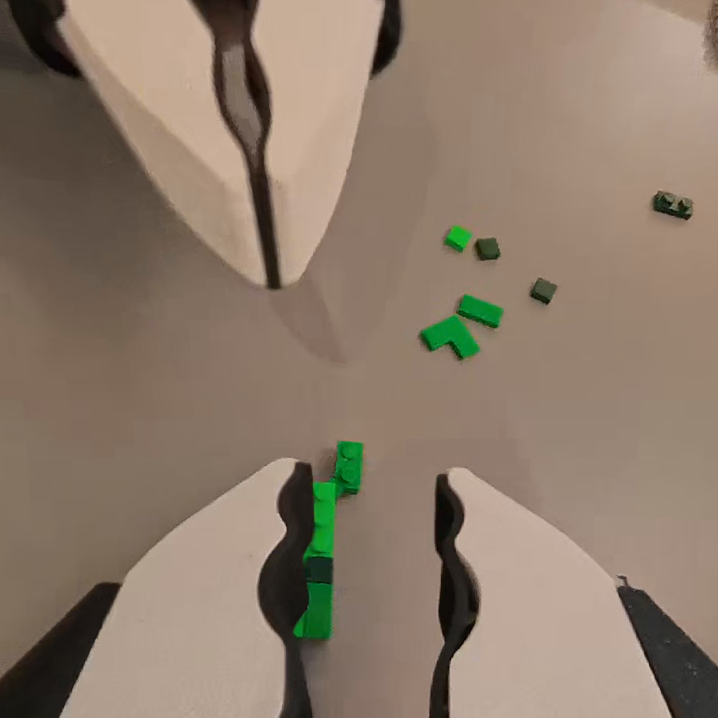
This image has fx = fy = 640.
Q1. Point (x=344, y=233) — depth? I need it in cm.
A1. around 26.1 cm

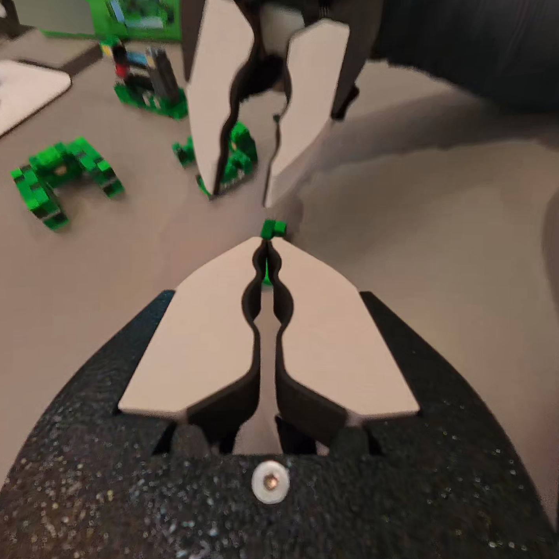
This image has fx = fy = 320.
Q2. The strip at (x=273, y=228) — depth? I need it in cm.
A2. around 23.0 cm

